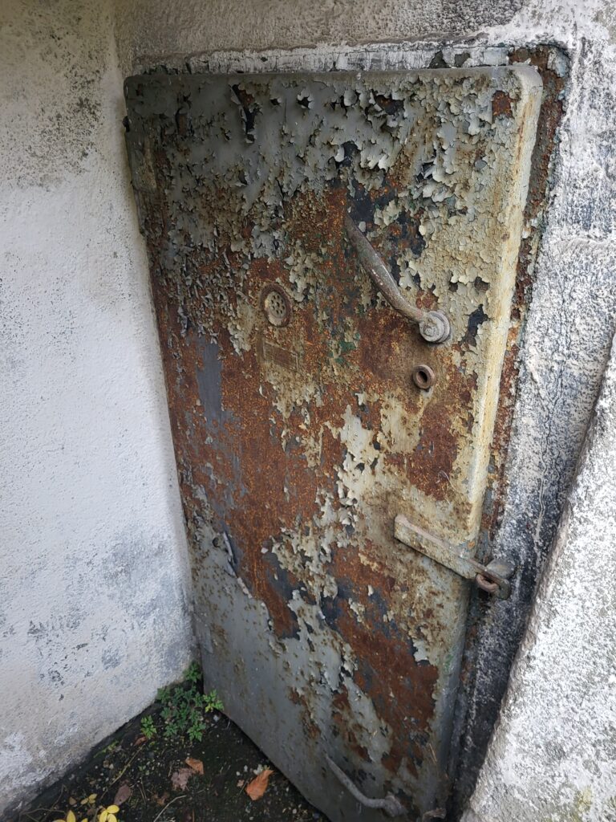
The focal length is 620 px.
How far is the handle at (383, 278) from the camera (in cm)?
83.8
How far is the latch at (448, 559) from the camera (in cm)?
97.5
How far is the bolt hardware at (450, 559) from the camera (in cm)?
97.5
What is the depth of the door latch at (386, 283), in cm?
83.8
